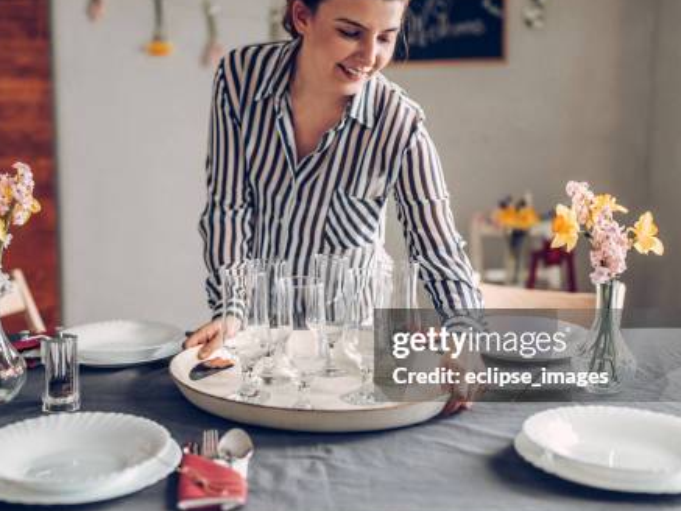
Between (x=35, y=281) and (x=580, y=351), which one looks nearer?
(x=580, y=351)

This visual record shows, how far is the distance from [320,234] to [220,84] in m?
0.37

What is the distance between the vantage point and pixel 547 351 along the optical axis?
1.53 meters

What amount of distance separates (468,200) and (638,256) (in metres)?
0.76

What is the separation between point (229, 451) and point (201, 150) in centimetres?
270

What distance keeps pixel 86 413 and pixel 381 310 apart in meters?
0.43

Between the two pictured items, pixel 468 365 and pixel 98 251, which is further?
pixel 98 251

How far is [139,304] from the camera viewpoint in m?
3.70

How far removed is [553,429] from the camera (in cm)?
116

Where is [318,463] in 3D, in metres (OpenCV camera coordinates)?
(-0.03, 0.26, 1.07)

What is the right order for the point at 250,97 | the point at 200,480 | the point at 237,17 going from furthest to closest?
the point at 237,17 → the point at 250,97 → the point at 200,480

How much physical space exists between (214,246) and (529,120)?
7.53 feet

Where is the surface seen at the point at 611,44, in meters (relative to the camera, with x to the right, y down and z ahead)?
(1.13, -0.88, 3.63)

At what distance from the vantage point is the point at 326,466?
3.49 ft

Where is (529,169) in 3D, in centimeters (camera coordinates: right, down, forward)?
(81, -37, 372)

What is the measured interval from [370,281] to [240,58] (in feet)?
2.41

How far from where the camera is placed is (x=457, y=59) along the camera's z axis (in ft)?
11.9

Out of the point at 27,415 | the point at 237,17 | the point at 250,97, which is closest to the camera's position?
the point at 27,415

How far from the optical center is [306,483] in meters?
1.02

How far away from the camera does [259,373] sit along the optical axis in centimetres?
123

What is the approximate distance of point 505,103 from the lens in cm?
368

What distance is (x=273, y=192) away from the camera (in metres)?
1.78

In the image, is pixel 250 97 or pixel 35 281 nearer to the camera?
pixel 250 97
